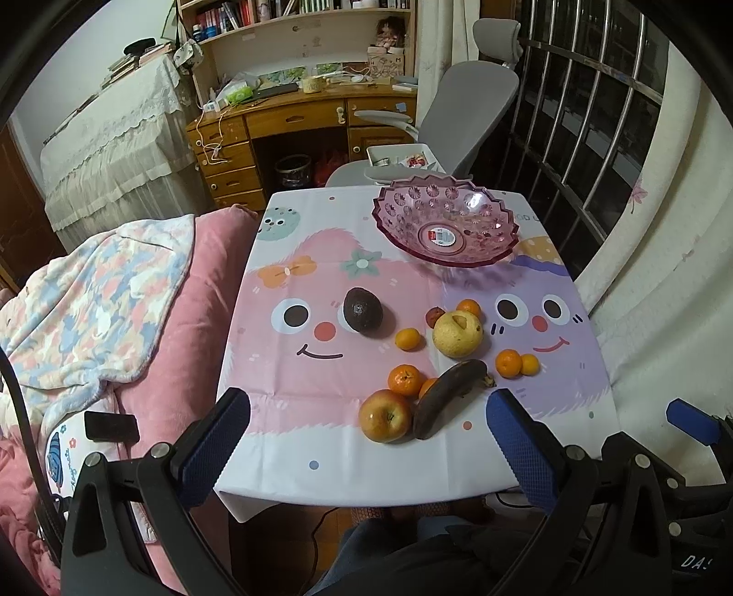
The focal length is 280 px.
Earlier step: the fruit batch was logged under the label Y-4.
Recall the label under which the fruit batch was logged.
The fruit batch was logged under the label Y-4.
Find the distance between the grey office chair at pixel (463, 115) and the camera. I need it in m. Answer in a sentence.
I'd estimate 0.675 meters.
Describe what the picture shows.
Two dark robot grippers reach toward a table with a cartoon tablecloth, assorted fruit and a pink bowl, with a desk, a grey chair and a pink sofa or bed around it.
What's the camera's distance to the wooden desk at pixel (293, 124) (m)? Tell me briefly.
Around 1.106 meters.
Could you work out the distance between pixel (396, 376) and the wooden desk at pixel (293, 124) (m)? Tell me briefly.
Around 1.286 meters.
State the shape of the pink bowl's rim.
The rim is round with a scalloped edge.
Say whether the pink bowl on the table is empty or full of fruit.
The pink bowl is empty of fruit.
